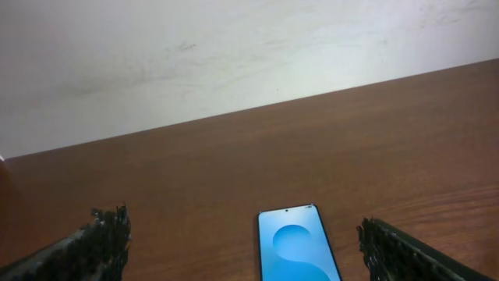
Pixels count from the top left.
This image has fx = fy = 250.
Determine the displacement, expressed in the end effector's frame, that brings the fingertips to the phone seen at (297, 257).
right by 5.1 centimeters / down by 15.6 centimeters / forward by 11.5 centimeters
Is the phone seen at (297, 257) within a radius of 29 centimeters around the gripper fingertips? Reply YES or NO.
YES
